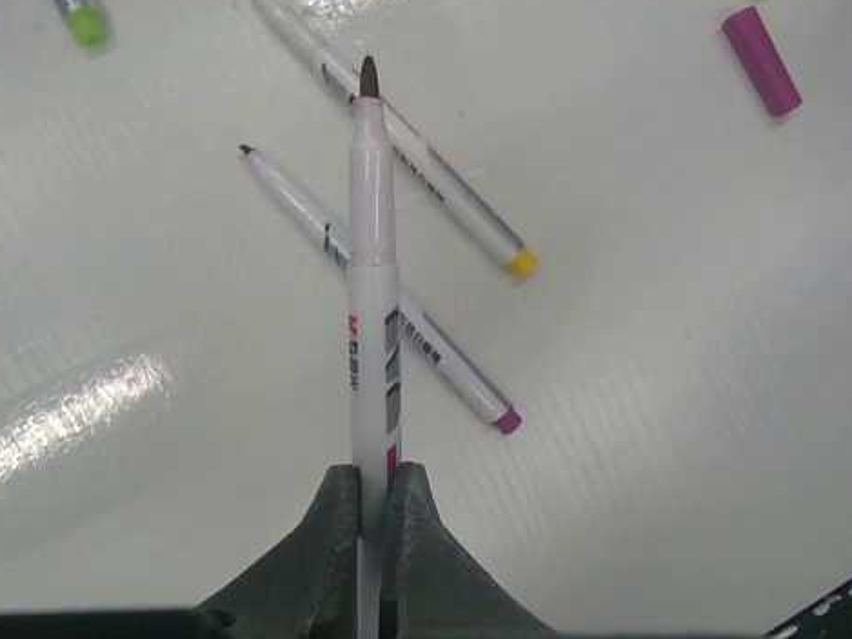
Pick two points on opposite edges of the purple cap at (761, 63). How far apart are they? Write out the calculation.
Physical span ~ 4.1 cm
Opposite edges: (737, 13), (787, 114)
Span in the image = sqrt((787 - 737)**2 + (114 - 13)**2) = 113 px
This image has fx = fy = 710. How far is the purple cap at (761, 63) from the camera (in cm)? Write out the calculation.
Distance from the camera = focal length * physical span / span in the image = 710 * 4.1 / 113 = 25.8 cm
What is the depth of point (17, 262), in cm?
22.1
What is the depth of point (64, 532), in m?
0.228
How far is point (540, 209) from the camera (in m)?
0.253
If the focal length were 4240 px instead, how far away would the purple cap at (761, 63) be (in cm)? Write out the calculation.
Distance from the camera = focal length * physical span / span in the image = 4240 * 4.1 / 113 = 153.8 cm
